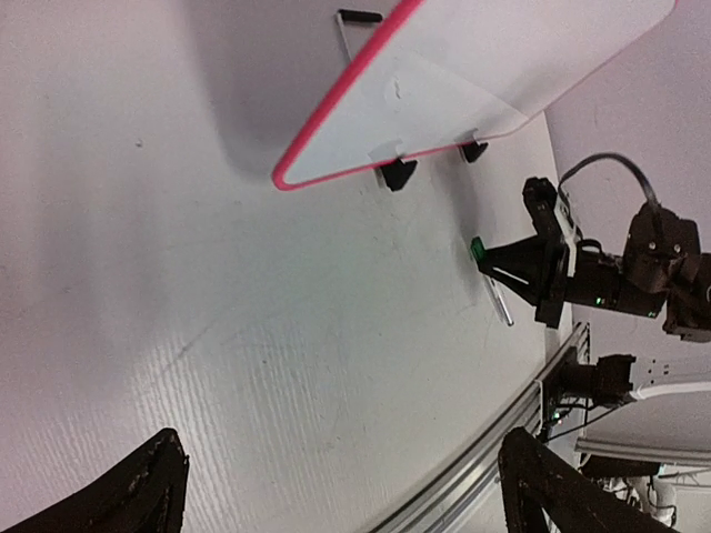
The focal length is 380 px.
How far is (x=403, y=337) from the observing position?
0.323m

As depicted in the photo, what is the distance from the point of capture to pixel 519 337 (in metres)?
0.495

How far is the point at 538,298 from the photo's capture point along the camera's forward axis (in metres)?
0.353

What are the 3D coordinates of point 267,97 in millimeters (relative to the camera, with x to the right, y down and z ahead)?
(-55, -114, 245)

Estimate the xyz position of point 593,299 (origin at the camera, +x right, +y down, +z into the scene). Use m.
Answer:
(0.244, 0.039, 0.316)

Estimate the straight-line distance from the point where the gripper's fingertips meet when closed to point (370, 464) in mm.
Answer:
230

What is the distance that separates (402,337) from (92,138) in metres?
0.277

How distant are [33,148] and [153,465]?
0.176 meters

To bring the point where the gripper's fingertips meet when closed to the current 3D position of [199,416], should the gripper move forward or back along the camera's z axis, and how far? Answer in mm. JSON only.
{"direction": "forward", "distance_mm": 107}

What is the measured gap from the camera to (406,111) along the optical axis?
211mm

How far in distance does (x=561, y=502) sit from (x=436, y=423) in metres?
0.317

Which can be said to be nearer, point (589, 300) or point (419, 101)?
point (419, 101)

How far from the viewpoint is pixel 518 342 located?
49.4 centimetres

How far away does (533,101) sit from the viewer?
0.372 metres

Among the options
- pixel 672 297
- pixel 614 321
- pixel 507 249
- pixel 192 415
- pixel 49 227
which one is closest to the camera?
pixel 49 227

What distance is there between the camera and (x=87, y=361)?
6.37 inches

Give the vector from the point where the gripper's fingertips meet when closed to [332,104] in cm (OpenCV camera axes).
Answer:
(-0.6, -12.0, 6.4)

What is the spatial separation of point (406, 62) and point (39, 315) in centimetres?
21.7

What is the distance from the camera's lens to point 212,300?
0.702ft

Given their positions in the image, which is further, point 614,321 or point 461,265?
point 614,321

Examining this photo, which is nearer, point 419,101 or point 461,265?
point 419,101

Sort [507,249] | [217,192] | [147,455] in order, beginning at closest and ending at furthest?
[147,455] < [217,192] < [507,249]

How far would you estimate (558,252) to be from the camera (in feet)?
1.090

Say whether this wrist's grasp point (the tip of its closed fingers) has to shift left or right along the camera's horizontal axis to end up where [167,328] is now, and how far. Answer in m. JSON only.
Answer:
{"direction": "left", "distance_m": 0.101}

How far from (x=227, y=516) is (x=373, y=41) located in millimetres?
279

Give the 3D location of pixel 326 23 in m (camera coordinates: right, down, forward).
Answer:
(-0.017, -0.206, 0.286)

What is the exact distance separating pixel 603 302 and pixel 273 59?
0.366 m
